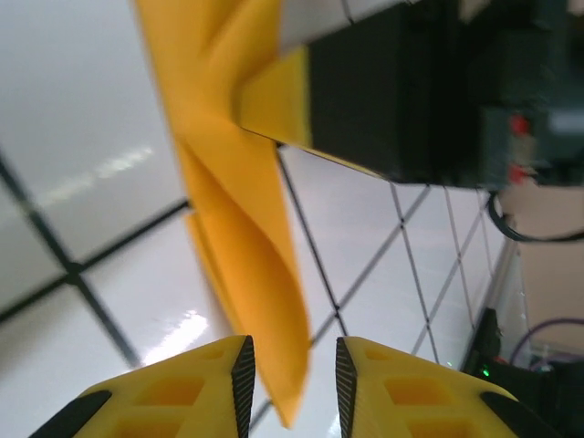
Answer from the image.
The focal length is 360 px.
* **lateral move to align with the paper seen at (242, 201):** left 21 millimetres
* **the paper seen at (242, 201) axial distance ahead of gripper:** 66 millimetres
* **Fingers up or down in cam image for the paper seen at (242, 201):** up
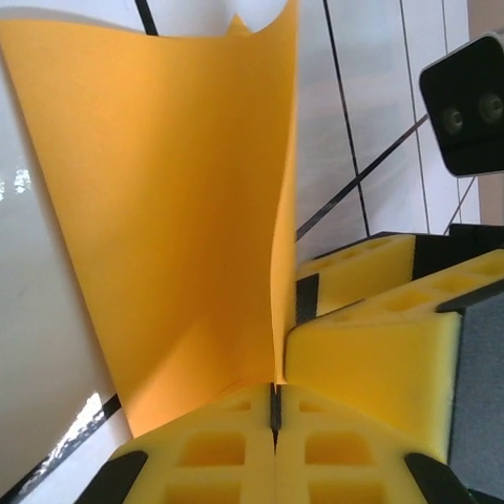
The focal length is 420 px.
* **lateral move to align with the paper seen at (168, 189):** left 28 millimetres
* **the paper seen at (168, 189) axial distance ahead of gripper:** 34 millimetres
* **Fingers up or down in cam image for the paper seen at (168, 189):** up
